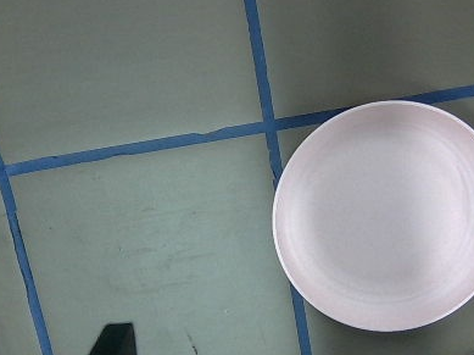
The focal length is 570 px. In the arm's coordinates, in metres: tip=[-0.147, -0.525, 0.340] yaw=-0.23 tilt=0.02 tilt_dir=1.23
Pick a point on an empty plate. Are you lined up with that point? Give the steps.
Empty plate: at (390, 214)
Where the gripper would land: (288, 175)
Offset right in the picture ≈ 0.090 m
Offset up in the picture ≈ -0.039 m
Picture right, in the arm's axes = (cos(yaw), sin(yaw)) = (cos(-0.23), sin(-0.23)) = (0.974, -0.228)
Picture up, in the arm's axes = (-sin(yaw), cos(yaw)) = (0.228, 0.974)
Move = offset right × picture right + offset up × picture up = 0.090 × (0.974, -0.228) + (-0.039) × (0.228, 0.974) = (0.079, -0.059) m
Target = tip + move = (-0.147, -0.525) + (0.079, -0.059) = (-0.068, -0.584) m
Distance to move = √(0.079² + (-0.059)²) = 0.099 m
Lined up (within 0.02 m)? 0.099 ≥ 0.02, so no
